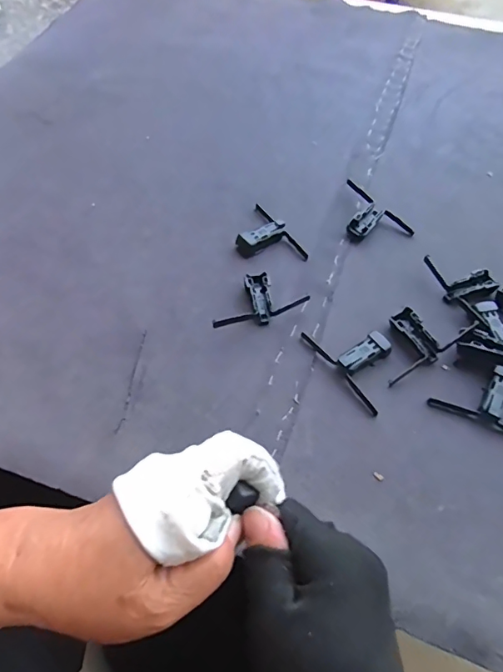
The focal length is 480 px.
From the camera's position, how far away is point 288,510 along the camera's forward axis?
24.2cm

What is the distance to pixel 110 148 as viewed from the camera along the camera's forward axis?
54.3cm

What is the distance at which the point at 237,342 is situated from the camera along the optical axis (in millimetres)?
391

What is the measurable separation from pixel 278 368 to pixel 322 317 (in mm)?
65

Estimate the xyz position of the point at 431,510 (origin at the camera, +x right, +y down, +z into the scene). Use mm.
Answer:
(118, 114, 317)

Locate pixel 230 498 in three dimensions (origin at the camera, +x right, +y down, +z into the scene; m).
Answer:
(-0.010, 0.079, 0.236)

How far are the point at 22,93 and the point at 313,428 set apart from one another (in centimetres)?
54.3

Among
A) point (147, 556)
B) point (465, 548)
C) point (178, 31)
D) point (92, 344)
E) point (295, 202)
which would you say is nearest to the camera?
point (147, 556)

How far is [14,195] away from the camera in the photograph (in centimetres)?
48.9

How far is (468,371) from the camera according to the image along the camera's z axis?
38.3 centimetres

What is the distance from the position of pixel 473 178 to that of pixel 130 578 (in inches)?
20.39

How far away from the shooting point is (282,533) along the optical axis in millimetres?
235

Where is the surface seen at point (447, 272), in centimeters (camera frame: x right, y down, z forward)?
(17.4, -5.7, 42.9)

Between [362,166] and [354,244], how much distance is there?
0.13 m

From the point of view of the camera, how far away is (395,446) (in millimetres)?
342

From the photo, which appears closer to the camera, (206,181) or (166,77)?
(206,181)

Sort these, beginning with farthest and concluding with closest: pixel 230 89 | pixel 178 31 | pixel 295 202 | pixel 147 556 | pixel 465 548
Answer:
pixel 178 31, pixel 230 89, pixel 295 202, pixel 465 548, pixel 147 556

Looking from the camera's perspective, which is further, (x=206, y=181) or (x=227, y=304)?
(x=206, y=181)

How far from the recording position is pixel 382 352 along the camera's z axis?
382 mm

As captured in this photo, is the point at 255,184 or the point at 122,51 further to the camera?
the point at 122,51

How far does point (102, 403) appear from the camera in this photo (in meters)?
0.35

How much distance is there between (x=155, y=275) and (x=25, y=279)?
0.372ft

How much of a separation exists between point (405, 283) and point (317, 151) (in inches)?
8.23
